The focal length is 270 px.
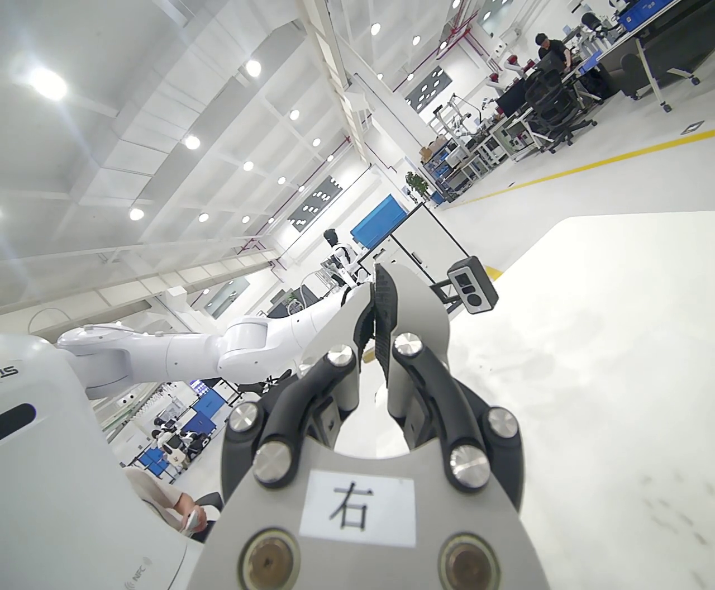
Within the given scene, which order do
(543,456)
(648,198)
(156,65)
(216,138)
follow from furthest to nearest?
(216,138), (156,65), (648,198), (543,456)

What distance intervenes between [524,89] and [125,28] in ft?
16.276

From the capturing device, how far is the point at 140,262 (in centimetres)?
448.7

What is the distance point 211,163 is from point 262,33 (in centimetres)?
198.4

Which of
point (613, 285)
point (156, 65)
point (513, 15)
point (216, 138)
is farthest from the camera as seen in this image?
point (513, 15)

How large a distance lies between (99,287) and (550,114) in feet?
25.131

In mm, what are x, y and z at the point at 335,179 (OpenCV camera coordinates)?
(-557, -2483, 6320)

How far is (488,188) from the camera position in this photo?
5.213 m

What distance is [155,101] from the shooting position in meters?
2.656

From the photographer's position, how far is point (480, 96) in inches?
237.20

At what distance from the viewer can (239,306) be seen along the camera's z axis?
6100 mm

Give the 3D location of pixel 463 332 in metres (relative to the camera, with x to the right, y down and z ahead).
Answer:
(0.218, 0.102, 0.556)

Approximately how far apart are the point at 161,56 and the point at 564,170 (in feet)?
14.654

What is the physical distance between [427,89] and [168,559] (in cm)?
800.1

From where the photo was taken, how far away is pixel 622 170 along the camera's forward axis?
6.629ft

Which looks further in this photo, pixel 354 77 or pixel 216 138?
pixel 354 77

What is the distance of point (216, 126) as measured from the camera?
3.586m

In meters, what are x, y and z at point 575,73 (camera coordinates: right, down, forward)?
(2.990, -2.928, 3.401)

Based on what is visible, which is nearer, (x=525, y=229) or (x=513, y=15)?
(x=525, y=229)

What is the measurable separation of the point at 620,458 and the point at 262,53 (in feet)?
14.767

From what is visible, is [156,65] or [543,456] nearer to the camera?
[543,456]

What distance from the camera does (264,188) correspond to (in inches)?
222.69

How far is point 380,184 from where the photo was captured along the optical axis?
247.66 inches
